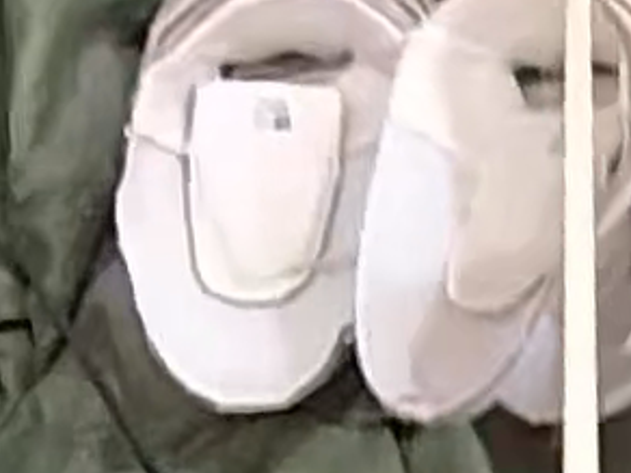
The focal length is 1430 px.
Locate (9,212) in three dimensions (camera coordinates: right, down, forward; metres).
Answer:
(-0.173, -0.014, 0.812)

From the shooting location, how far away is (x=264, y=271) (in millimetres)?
765

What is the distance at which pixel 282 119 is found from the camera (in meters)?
0.801

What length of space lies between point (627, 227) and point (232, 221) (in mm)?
213

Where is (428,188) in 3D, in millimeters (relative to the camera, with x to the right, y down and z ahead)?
(59, -25, 739)

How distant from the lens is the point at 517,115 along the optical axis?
2.544 ft

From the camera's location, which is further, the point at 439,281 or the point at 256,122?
the point at 256,122

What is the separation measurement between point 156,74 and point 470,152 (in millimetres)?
178

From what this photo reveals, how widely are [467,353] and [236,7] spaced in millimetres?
238

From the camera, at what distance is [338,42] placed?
821mm

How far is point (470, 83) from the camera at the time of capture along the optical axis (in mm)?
773

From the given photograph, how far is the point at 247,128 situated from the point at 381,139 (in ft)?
0.268

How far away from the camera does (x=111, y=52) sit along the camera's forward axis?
881 millimetres

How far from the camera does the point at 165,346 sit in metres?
0.735

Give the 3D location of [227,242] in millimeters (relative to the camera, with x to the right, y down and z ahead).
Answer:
(-47, 3, 774)

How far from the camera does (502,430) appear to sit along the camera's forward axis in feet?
2.300

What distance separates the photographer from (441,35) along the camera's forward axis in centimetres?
76.5

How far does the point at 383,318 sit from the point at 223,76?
0.639 feet

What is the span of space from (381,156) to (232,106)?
9.9 cm
